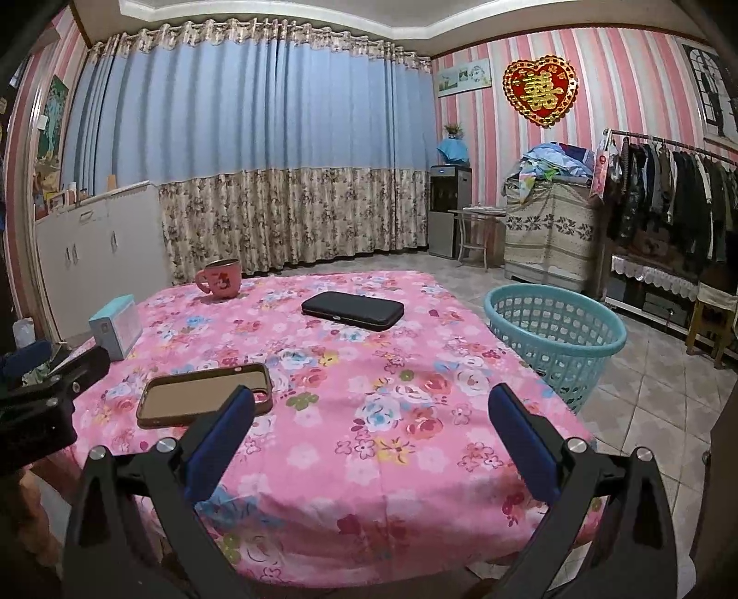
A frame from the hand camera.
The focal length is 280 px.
1. Estimate the distance from the camera to pixel x=399, y=67.
(A) 2.44 m (B) 1.24 m
(A)
2. Which is at less depth: pixel x=220, y=422 or pixel x=222, y=215?
(A) pixel x=222, y=215 (B) pixel x=220, y=422
(B)
3. Let me know how far beyond pixel x=363, y=438 pixel x=268, y=191 sits along the viewing direction.
(A) 20.55 m (B) 4.40 m (C) 2.04 m (D) 9.51 m
(C)
4. If you measured straight from pixel x=268, y=191 to pixel x=222, y=215 with a ruler, what would you get?
(A) 0.46 m (B) 2.36 m (C) 0.79 m (D) 1.37 m
(A)
5. For the log: distance between pixel x=399, y=67 and pixel x=452, y=197?
(A) 1.74 m (B) 3.60 m (C) 15.37 m (D) 7.44 m
(A)
6. Distance from pixel x=363, y=438 to pixel x=482, y=245?
(A) 4.38 m (B) 6.81 m (C) 2.82 m
(C)
7. Checking: how far is pixel x=452, y=197 from my camera right now?
(A) 1.40 m (B) 2.81 m
(B)
8. How far back from the lens is pixel x=482, y=245?
(A) 2.69 m (B) 1.83 m (C) 1.25 m (D) 3.95 m
(A)
